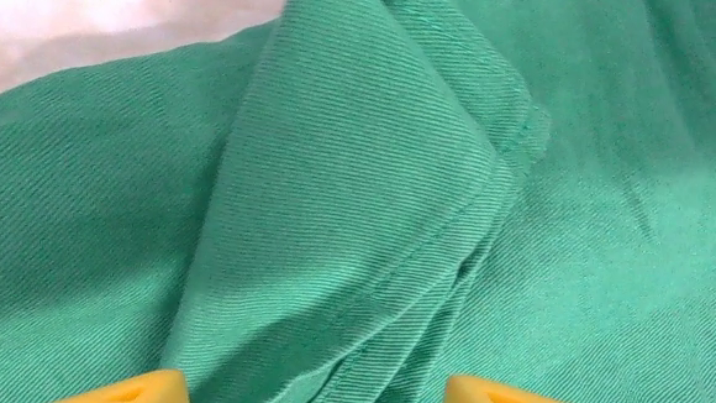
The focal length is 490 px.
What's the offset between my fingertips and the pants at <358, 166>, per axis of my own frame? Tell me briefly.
1.2cm to the right, 2.2cm up and 6.8cm forward, relative to the hand.
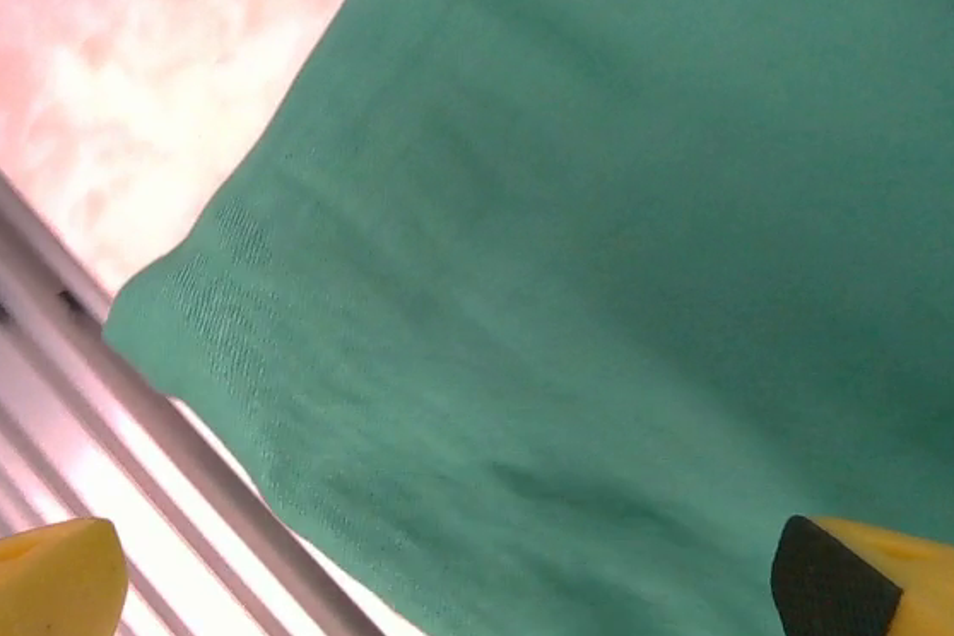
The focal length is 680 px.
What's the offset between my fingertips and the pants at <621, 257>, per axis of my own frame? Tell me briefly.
4.6cm to the right, 0.4cm up and 9.7cm forward, relative to the hand.
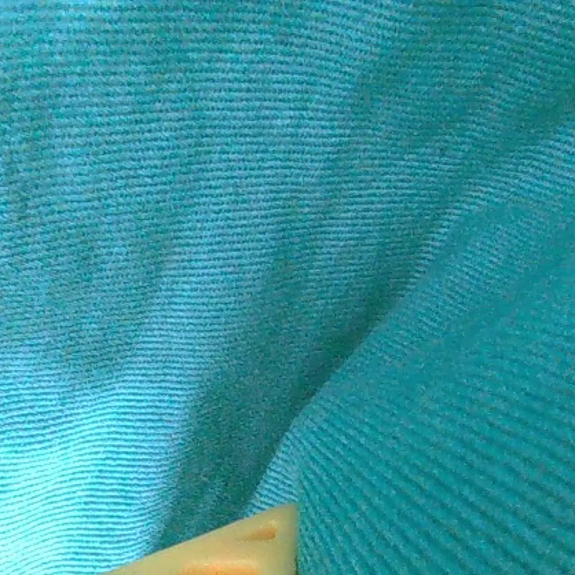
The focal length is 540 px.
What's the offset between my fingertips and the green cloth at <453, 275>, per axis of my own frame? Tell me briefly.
2.3cm to the right, 3.5cm up and 3.4cm forward, relative to the hand.
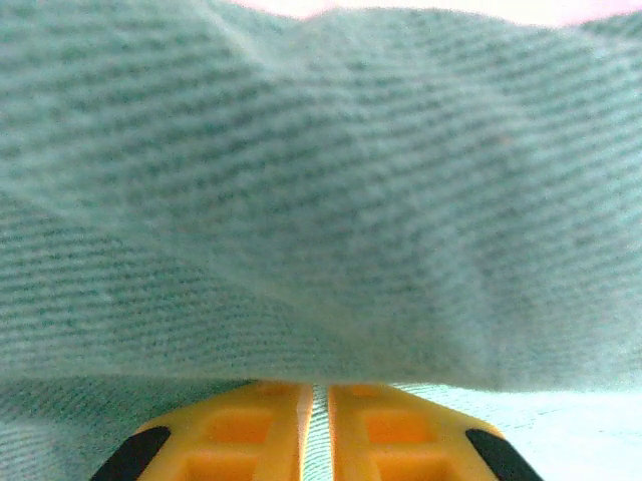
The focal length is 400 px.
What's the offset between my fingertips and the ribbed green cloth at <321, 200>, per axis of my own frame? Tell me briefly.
0.0cm to the right, 5.6cm up and 2.5cm back, relative to the hand.
